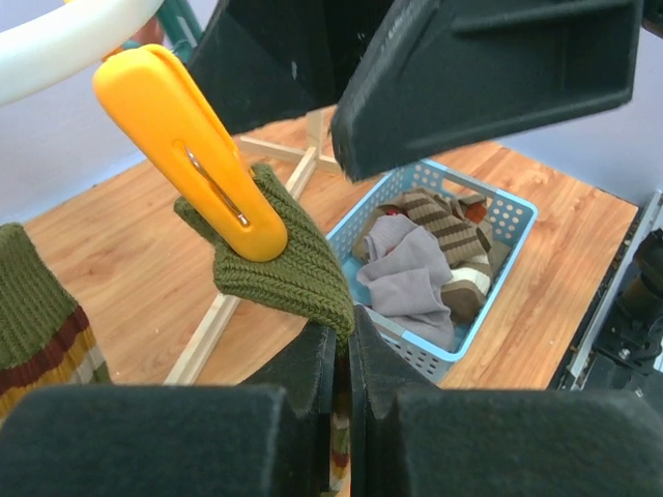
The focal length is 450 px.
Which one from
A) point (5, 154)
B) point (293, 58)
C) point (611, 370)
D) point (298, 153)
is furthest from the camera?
point (298, 153)

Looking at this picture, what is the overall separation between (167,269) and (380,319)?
0.313m

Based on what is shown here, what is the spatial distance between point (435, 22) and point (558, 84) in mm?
46

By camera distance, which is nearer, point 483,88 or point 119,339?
point 483,88

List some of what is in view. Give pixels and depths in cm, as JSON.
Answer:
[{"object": "clothespin", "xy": [201, 155], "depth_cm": 9.5}]

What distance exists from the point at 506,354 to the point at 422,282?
14.6cm

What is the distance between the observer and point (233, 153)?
0.101m

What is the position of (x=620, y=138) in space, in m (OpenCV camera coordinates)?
(0.520, -0.199, 0.782)

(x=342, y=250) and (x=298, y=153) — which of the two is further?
(x=298, y=153)

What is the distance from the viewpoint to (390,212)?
0.614m

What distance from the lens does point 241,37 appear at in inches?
6.16

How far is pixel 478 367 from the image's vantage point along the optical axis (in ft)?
1.765

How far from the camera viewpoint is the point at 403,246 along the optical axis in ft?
1.825

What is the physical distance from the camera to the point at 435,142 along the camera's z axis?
0.091 meters

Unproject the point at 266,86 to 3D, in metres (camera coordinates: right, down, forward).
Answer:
(-0.024, -0.060, 0.167)

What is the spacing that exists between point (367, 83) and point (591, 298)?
652 millimetres

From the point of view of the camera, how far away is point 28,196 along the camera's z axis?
0.670m

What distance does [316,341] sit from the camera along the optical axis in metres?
0.104
